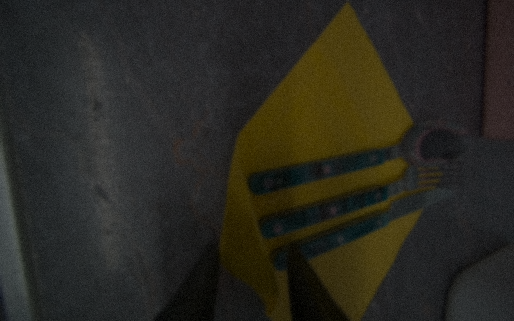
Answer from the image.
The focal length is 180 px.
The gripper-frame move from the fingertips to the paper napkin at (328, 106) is 5.8 cm right, 5.7 cm up and 7.3 cm forward.
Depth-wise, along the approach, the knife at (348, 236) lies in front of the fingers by 3.9 cm.
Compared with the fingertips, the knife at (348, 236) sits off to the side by 7.8 cm right.
